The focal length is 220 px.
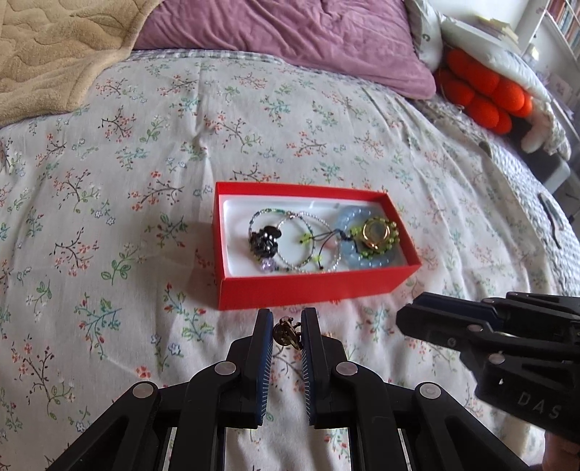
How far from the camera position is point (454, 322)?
4.37 inches

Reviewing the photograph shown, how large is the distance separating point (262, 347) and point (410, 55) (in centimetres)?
82.6

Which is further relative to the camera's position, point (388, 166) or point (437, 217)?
point (388, 166)

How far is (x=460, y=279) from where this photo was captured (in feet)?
0.984

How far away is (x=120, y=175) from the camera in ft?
0.812

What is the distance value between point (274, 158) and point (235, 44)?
361mm

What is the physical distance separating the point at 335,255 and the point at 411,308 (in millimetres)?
106

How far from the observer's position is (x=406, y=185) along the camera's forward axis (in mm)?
374

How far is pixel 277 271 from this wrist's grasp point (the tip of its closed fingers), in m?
0.079

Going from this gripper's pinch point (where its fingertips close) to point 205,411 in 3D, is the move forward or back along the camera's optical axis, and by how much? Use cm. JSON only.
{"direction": "back", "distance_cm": 7.2}

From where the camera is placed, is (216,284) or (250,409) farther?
(216,284)

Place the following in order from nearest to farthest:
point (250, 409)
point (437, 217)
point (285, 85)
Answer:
point (250, 409)
point (437, 217)
point (285, 85)

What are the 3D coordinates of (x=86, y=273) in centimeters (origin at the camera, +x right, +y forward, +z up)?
(-18.1, 18.4, -2.6)

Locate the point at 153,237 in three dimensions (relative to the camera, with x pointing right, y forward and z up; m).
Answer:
(-0.126, 0.222, 0.005)

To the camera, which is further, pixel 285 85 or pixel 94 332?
pixel 285 85

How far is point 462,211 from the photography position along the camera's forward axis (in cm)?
38.6

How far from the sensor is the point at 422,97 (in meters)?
0.626

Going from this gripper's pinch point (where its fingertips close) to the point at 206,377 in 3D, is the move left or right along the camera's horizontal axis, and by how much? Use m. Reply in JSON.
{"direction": "left", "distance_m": 0.026}

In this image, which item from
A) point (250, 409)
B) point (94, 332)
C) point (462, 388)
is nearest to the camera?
point (250, 409)

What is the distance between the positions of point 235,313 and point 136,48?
60.9cm

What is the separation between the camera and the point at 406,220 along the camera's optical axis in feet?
1.103

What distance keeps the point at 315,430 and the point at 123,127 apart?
0.409 meters

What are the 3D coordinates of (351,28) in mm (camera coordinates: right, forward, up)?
(153, 494, 541)

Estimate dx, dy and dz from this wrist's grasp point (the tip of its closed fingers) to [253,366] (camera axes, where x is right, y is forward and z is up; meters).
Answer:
(-0.012, -0.050, -0.005)

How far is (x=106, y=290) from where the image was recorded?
0.183 meters

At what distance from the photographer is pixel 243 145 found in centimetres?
32.4
